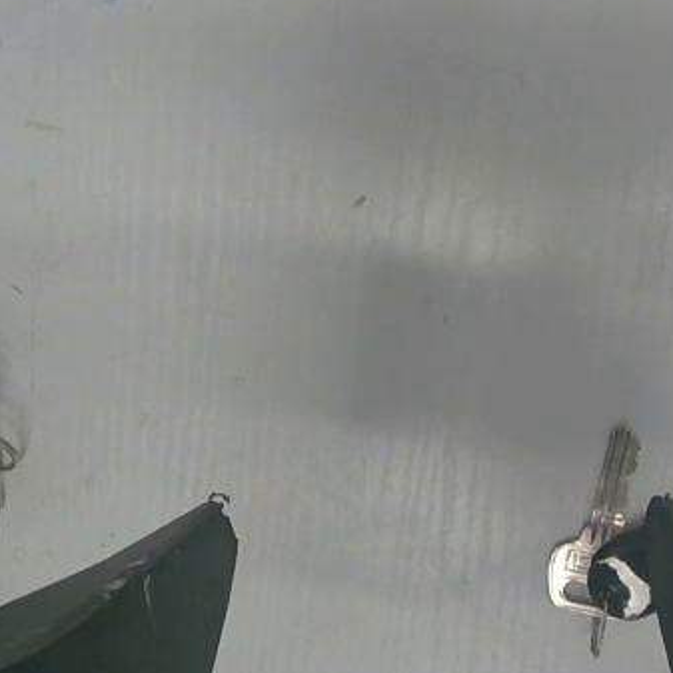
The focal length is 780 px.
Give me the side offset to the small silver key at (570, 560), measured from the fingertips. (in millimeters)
right: 35mm
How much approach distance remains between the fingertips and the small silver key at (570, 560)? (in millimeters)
roughly 23mm
